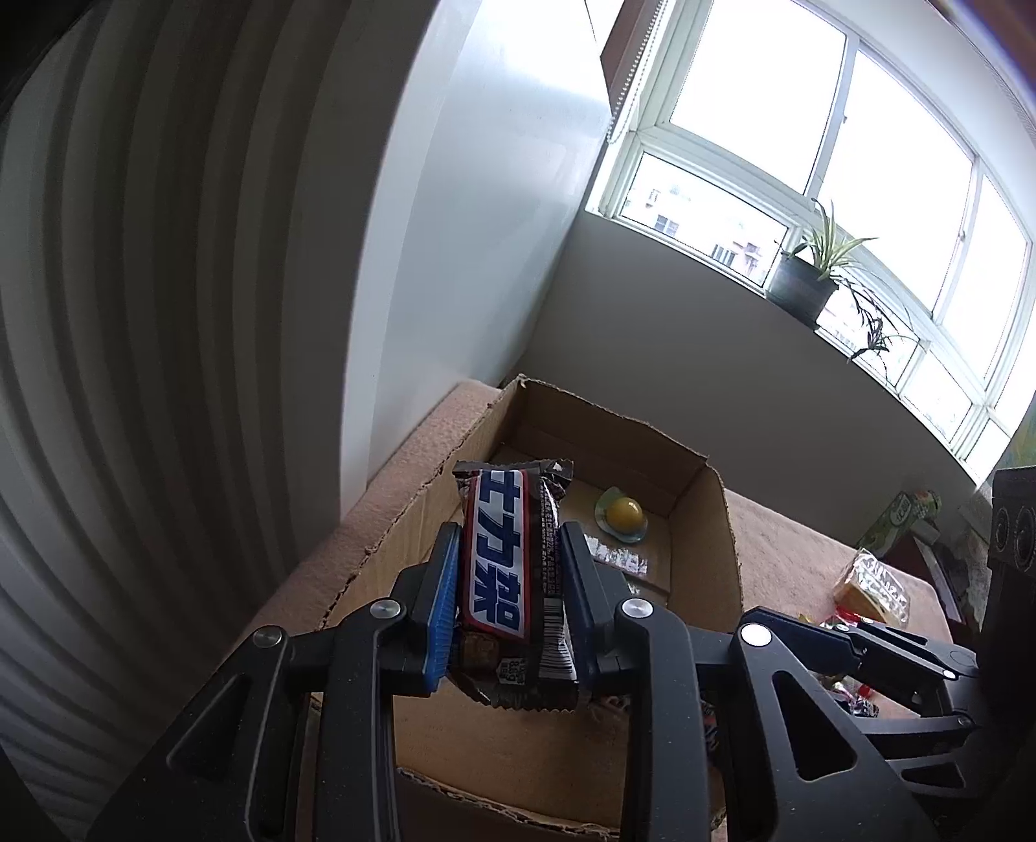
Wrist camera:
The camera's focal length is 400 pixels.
Can you estimate how wide the blue-lettered label at 498,504 actually is?
Answer: 17 mm
quick check: the dark snack bag at 512,647 or the blue-lettered label at 498,504 closer to cam?
1. the blue-lettered label 2. the dark snack bag
Answer: 2
Please tell me the depth of the cardboard box at 544,770 as seen from the camera.
1. 128 mm 2. 195 mm
Answer: 1
